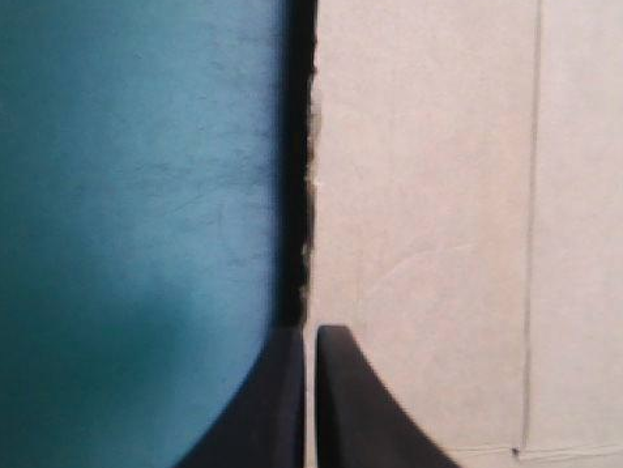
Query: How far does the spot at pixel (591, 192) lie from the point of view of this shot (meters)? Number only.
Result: 0.256
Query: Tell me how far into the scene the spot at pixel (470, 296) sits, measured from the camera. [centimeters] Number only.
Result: 23.6
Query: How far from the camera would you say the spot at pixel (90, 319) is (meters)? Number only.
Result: 0.191
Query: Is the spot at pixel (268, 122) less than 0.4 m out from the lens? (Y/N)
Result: Y
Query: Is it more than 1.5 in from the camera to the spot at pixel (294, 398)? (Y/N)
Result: Y
